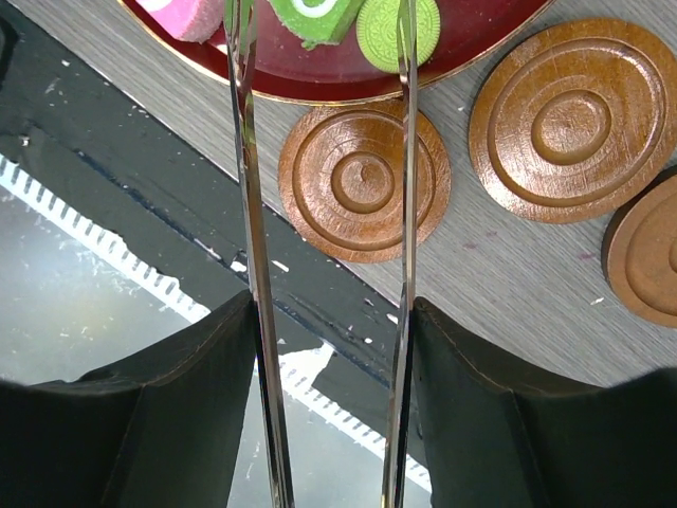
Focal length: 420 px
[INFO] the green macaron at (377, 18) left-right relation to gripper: Right
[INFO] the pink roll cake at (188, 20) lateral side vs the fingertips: Left
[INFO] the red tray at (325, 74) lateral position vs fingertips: Left: 7 millimetres
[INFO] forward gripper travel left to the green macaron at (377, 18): 153 millimetres
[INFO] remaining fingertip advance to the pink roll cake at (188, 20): 146 millimetres
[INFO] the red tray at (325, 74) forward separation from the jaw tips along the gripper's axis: 154 millimetres
